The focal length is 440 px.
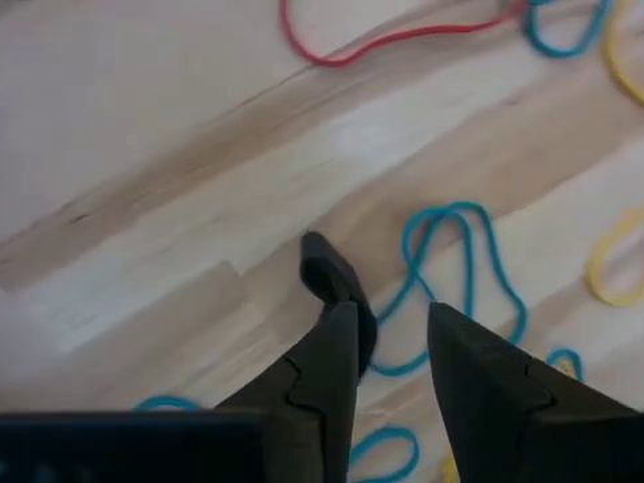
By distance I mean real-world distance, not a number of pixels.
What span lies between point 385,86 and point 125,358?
0.138 meters

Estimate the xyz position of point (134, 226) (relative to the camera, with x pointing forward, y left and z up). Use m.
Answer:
(0.154, 0.064, 0.005)

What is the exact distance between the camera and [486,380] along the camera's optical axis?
6.8cm

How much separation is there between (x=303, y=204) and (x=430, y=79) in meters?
0.063

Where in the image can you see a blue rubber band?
(460, 274)

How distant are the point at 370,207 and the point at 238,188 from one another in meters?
0.048

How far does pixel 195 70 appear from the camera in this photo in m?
0.144

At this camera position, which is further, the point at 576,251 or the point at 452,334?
the point at 576,251

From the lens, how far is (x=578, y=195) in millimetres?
171

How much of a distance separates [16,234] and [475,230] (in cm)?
16.3

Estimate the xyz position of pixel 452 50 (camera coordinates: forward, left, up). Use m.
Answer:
(0.151, -0.046, 0.068)

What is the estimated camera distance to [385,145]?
157 millimetres

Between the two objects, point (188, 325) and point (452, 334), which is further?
point (188, 325)

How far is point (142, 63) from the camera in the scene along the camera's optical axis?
141mm

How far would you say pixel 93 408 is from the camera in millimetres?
170

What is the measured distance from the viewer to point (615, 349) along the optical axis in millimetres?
194

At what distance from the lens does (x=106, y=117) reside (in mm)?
145
